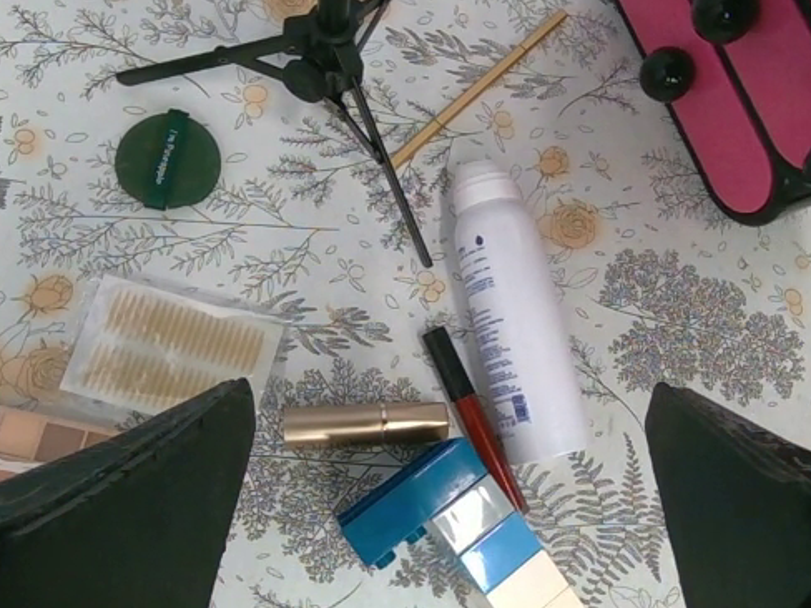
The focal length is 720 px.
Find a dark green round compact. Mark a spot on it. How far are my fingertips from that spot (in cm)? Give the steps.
Where the fingertips would meet: at (446, 403), depth ≈ 14.9 cm
Dark green round compact: at (167, 152), depth ≈ 36.1 cm
Ahead = object depth - fingertip depth = 36.1 - 14.9 = 21.2 cm
Right of the fingertips ≈ -14.5 cm
Down from the fingertips ≈ -10.1 cm
Straight-line distance = √(ahead² + right² + down²) = √(21.2² + (-14.5)² + (-10.1)²) = 27.6 cm
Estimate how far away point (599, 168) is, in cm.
42.0
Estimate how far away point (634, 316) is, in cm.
40.4
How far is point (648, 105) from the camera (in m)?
0.44
